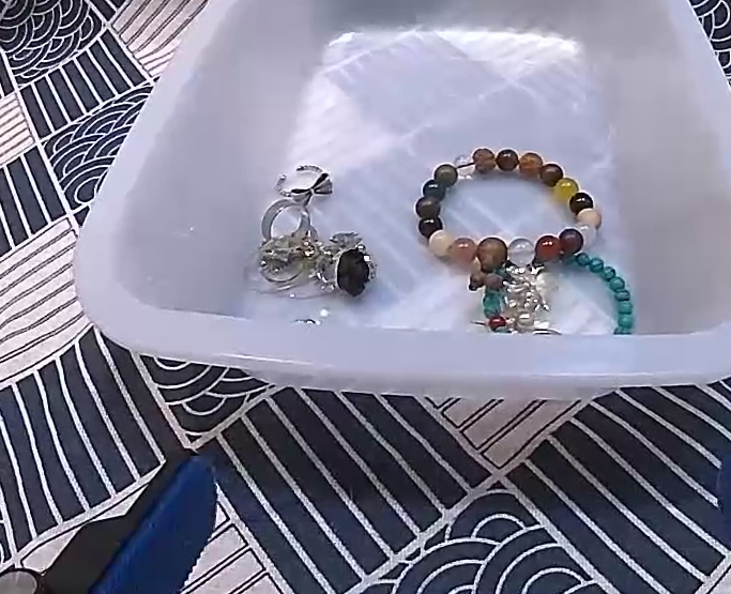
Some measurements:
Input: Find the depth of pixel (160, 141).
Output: 217mm or so.
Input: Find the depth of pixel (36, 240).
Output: 285mm or so.
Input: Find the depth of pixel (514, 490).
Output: 197mm or so.
